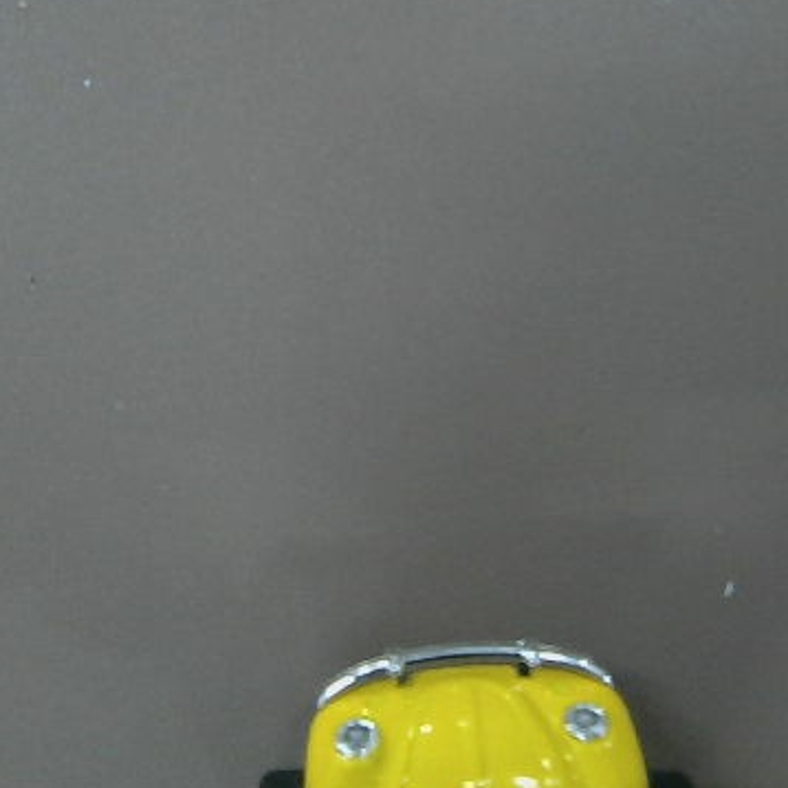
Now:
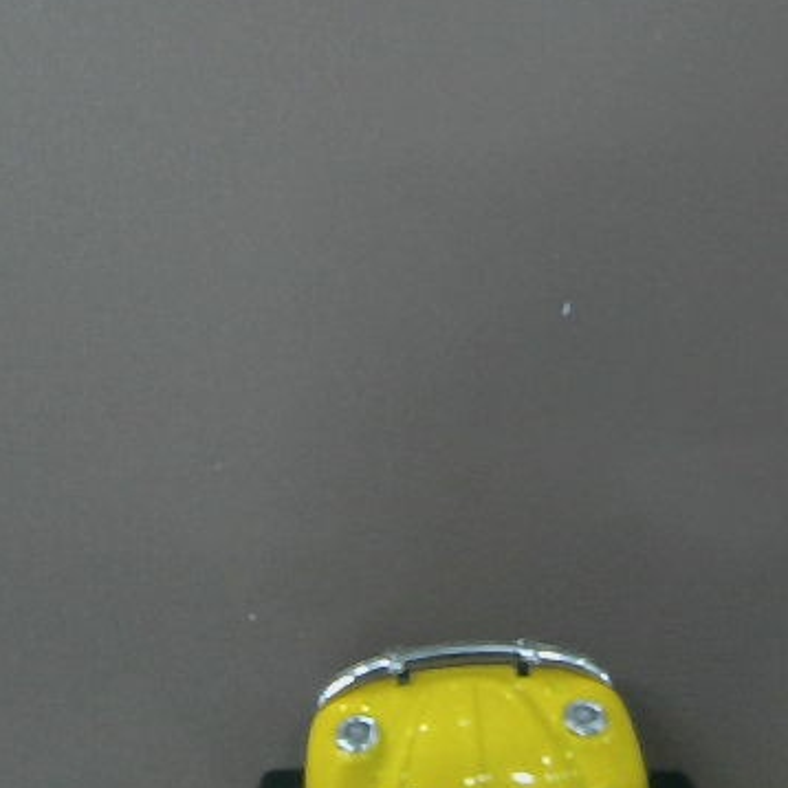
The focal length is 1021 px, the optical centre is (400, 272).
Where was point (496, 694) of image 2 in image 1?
moved
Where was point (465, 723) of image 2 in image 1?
moved
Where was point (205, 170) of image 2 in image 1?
[341, 427]
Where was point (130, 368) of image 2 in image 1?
[266, 644]
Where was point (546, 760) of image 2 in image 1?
moved
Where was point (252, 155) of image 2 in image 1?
[390, 409]
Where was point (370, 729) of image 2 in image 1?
moved
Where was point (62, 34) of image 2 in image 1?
[187, 275]
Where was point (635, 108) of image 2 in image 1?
out of view
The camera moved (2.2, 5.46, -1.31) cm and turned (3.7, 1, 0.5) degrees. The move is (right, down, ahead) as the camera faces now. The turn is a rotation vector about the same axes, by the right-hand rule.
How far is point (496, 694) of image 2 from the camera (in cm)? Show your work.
In image 1: it moved, so can't triangulate
Depth by eye: about 14.1 cm
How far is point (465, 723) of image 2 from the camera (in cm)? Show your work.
In image 1: it moved, so can't triangulate
Depth by eye: about 13.7 cm
